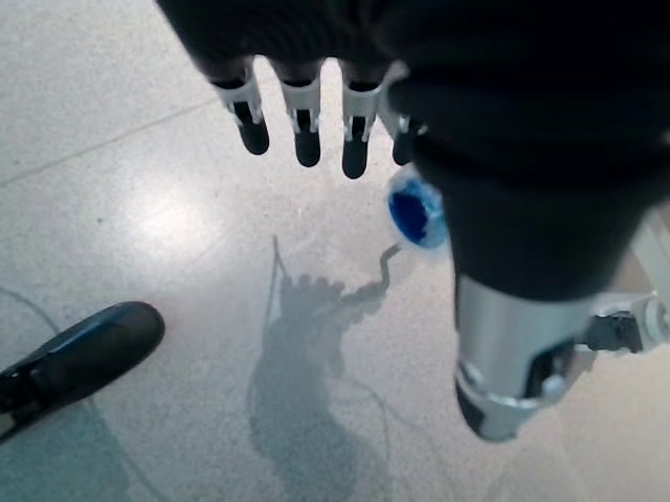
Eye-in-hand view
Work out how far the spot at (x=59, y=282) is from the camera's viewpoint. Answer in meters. It's about 0.370 meters away.
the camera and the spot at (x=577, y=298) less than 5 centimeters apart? No.
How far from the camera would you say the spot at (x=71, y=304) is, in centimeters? Estimated at 37.1 centimeters.
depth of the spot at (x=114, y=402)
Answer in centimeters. That's 36.5 centimeters.
